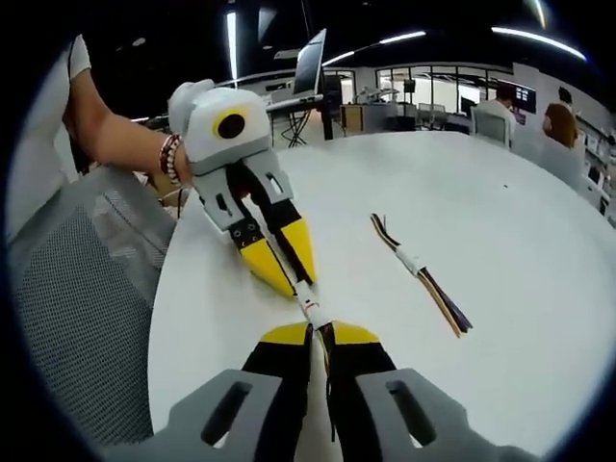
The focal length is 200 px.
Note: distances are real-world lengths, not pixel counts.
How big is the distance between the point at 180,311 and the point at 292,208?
0.14 m

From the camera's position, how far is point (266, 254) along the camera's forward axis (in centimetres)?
14.5

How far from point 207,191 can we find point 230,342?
12.5 cm

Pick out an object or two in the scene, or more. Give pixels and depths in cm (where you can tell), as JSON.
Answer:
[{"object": "mesh chair", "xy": [82, 290]}, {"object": "connector", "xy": [309, 308], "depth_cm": 14.5}]

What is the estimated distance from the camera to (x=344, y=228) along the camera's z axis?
0.22 meters

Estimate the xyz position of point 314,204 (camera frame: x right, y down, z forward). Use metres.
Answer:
(-0.002, -0.041, 0.274)

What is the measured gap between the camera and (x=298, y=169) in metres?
0.40

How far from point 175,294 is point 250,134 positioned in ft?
0.57

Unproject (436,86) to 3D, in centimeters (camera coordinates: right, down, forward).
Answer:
(316.3, -391.5, 356.8)

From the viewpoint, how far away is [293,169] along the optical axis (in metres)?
0.41

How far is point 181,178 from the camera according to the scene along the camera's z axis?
0.19m

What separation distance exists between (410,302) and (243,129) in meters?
0.19

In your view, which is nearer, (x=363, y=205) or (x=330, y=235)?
(x=330, y=235)

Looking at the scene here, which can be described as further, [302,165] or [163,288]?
[302,165]

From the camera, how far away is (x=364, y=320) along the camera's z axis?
0.13 meters

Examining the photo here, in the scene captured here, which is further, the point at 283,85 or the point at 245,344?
the point at 283,85

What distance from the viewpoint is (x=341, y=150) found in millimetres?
496

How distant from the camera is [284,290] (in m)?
0.14
